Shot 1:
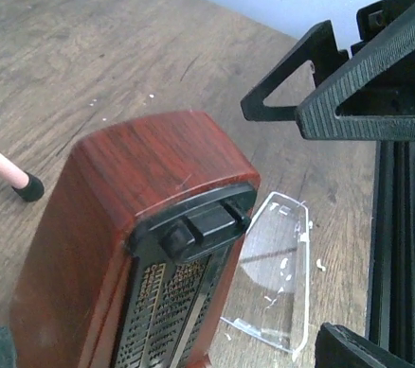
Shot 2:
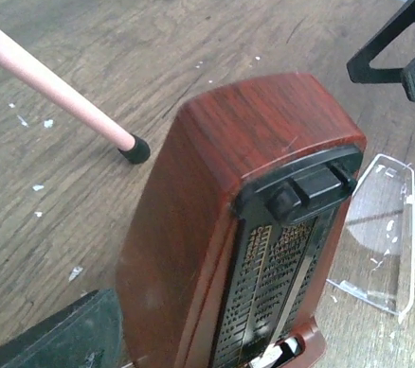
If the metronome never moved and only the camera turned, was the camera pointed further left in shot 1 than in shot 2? no
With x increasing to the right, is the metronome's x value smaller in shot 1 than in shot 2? yes
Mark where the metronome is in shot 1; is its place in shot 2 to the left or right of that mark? right
